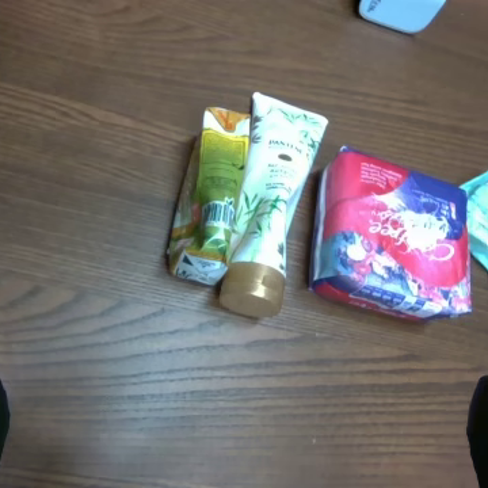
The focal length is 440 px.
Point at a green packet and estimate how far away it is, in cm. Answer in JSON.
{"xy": [204, 224], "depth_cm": 30.9}
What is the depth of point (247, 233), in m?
0.34
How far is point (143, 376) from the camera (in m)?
0.32
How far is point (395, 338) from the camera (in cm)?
39.1
